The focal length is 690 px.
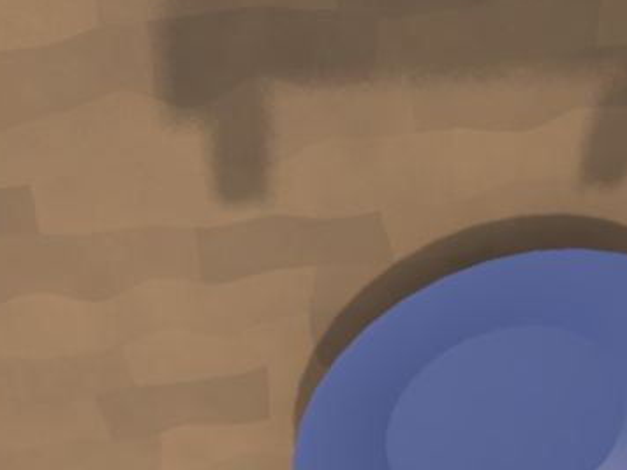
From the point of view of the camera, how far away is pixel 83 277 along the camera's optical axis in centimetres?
18.9

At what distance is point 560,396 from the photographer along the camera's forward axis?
0.728 ft

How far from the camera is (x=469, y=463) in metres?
0.23

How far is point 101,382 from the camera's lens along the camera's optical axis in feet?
0.67

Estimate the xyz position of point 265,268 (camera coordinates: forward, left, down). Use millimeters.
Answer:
(195, 14, 9)

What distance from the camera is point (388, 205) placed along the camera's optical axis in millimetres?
191

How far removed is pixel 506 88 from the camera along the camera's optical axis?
7.16 inches

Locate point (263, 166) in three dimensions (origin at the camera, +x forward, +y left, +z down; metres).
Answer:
(0.182, 0.013, -0.018)

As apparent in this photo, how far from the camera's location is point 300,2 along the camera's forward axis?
0.17 m

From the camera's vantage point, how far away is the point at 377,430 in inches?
8.50

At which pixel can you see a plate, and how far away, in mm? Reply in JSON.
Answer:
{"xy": [520, 432], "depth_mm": 226}
